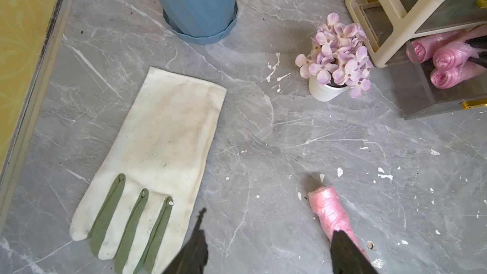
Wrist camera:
### Regarding the picture, is the blue pot seen at (199,5) down or up from the white pot seen at (323,92)?
Up

### Moving the white pot seen at (323,92) horizontally to reach the white-and-green glove: right or left?
Left

### Seen from the wrist camera, is moving the pink roll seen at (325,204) toward the blue pot seen at (199,5) a move to the right or to the left?
Left

### Please state whether the white pot seen at (323,92) is down or up from the white-and-green glove in the image frame.
Up

### To reach the white pot seen at (323,92) in this image, which way should the pink roll go vertically?
Up

### Robot gripper fingers open to 3 inches: is the white-and-green glove narrow enough to fit between them? Reply YES or NO.
NO

